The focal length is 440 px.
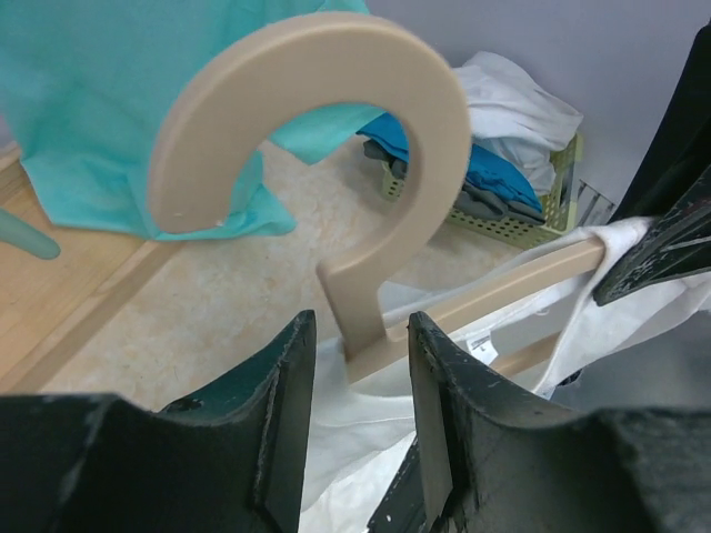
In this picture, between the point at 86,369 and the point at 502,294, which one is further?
the point at 86,369

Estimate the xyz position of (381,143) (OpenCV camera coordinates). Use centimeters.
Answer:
(2.8, -17.2, 60.3)

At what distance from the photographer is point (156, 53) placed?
1.301ft

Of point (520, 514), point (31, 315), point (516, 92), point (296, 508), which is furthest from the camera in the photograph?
point (516, 92)

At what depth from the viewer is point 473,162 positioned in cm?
61.9

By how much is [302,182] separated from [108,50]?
1.017 ft

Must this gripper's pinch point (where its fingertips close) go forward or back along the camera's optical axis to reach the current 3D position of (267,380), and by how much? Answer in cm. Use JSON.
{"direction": "back", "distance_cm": 6.1}

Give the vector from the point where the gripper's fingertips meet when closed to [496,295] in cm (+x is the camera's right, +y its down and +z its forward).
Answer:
(5.5, -0.7, 3.1)

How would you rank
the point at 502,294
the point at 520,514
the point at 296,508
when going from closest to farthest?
the point at 520,514 → the point at 296,508 → the point at 502,294

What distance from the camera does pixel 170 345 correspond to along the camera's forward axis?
1.831ft

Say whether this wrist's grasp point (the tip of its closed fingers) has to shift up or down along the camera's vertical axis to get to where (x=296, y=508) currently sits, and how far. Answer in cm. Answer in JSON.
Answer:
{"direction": "down", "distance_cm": 4.0}

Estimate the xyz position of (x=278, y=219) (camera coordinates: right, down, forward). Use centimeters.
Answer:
(-12.0, -6.9, 62.6)

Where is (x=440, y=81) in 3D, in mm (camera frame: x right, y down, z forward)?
(17, -41, 95)

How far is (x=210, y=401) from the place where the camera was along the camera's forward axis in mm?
75

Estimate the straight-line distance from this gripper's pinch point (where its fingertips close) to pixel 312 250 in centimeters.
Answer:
49.9

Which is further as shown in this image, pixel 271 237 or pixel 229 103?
pixel 271 237

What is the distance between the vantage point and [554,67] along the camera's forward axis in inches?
25.89

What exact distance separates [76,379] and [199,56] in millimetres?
413

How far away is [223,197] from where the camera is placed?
96mm

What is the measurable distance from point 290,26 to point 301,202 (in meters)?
0.599

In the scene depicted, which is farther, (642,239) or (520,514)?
(642,239)

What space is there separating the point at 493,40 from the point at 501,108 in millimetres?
120

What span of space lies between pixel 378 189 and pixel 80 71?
0.417m

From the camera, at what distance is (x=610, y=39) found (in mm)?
590

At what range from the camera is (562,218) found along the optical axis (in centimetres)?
64.8

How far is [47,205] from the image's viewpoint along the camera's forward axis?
22.42 inches
